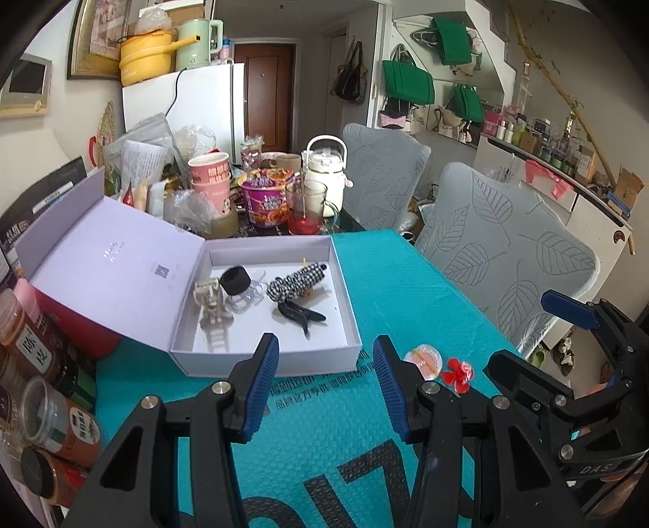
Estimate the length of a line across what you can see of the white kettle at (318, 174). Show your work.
Physical span ≈ 9.2 cm
Endpoints: (304, 177), (343, 170)
Span in the image = sqrt((343 - 304)^2 + (177 - 170)^2) = 40 px
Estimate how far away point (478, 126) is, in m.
1.816
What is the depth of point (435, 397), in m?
0.070
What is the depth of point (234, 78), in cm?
70.7
